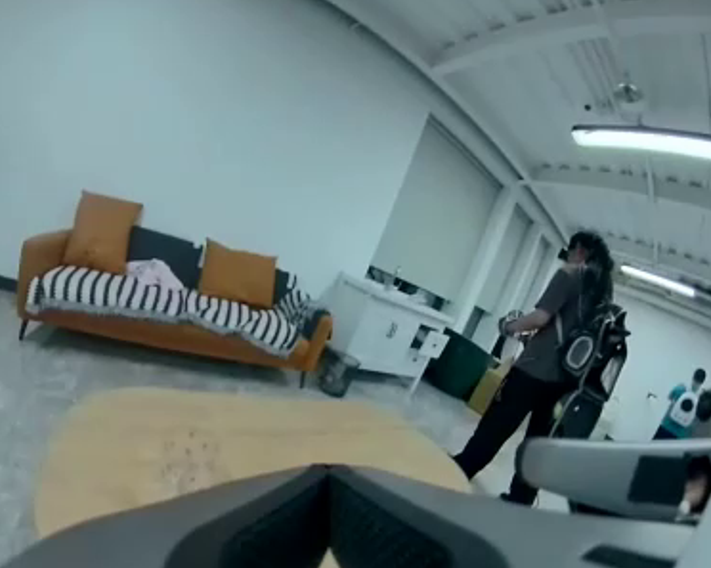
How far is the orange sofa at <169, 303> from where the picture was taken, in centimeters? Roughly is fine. ~128 centimeters
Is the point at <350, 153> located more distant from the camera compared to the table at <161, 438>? yes
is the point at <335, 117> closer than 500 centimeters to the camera yes
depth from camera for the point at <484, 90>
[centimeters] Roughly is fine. ~243 centimeters
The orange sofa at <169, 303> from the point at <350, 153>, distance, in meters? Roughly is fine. ~1.71 meters
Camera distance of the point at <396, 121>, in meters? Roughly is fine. ~2.35 meters
